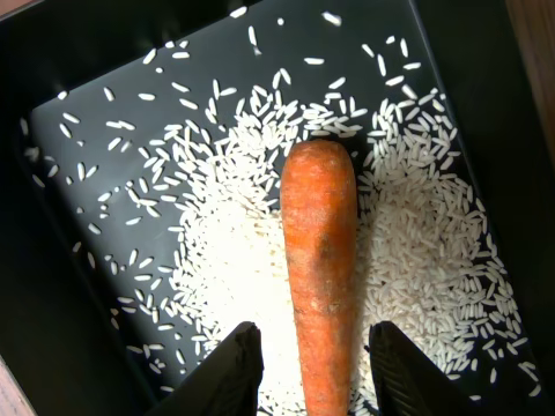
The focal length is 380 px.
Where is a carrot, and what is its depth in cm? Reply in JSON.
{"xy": [318, 184], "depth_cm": 12.3}
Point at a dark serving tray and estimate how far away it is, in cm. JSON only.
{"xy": [61, 42], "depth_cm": 12.3}
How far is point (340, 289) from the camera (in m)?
0.134
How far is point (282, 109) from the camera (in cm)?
14.6
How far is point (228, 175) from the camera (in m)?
0.151
